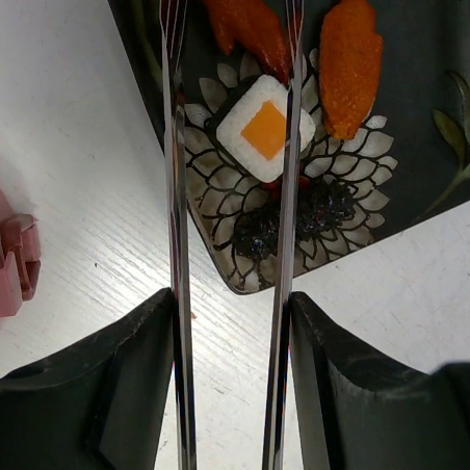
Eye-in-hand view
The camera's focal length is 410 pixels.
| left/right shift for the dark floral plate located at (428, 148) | 11.5 cm to the right |
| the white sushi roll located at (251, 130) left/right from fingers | 0.7 cm to the right |
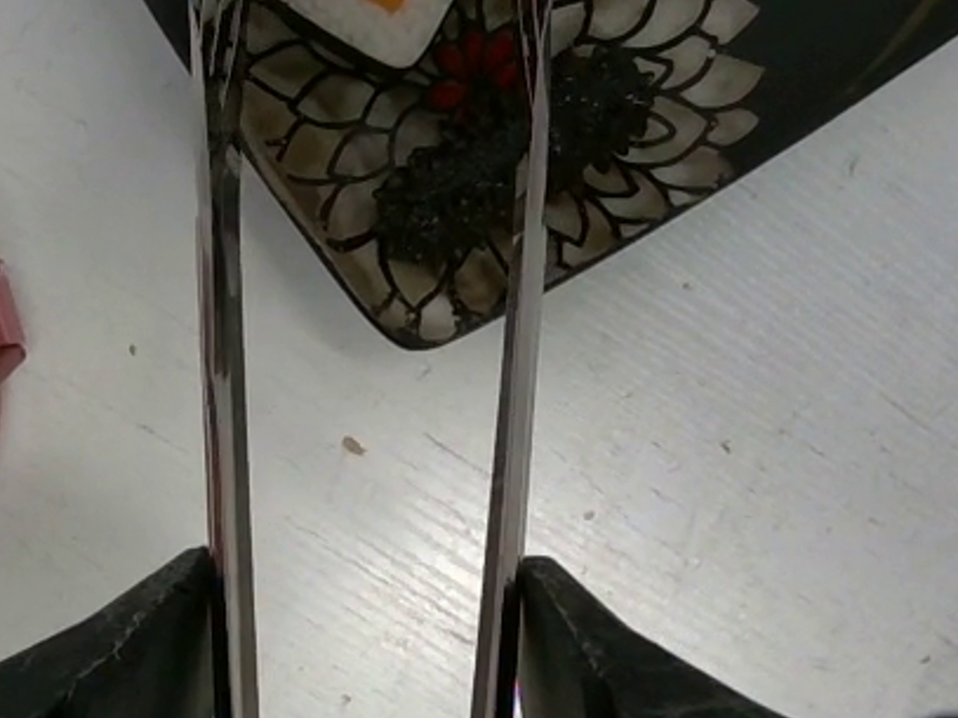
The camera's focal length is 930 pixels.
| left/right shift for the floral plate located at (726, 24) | 8.4 cm to the right |
